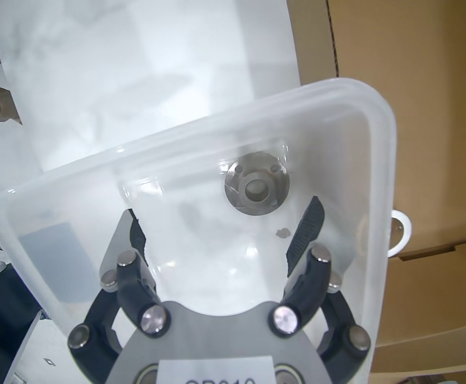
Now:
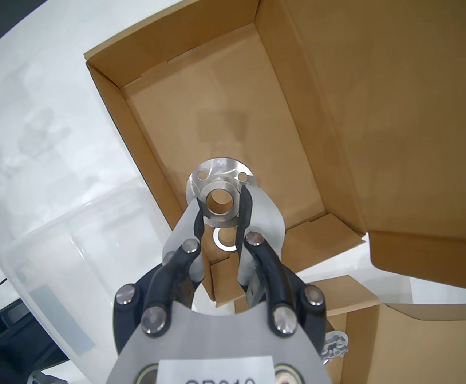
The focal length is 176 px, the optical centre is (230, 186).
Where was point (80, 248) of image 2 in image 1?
[130, 205]
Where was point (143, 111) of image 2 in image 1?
out of view
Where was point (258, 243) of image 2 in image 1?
on the gripper
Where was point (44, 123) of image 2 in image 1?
out of view
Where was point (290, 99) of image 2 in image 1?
out of view
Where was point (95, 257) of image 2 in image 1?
[149, 223]
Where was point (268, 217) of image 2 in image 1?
moved
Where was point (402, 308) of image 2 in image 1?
out of view
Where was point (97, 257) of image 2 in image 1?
[152, 224]
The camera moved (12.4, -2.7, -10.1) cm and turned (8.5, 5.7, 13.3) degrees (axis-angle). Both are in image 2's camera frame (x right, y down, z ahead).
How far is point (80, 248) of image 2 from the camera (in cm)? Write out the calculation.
Match in image 1: (130, 205)
Lens distortion: too large to triangulate
Depth by eye ≈ 26.0 cm
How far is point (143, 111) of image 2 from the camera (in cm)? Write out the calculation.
Match in image 1: out of view, so can't triangulate
Depth by eye ≈ 23.0 cm
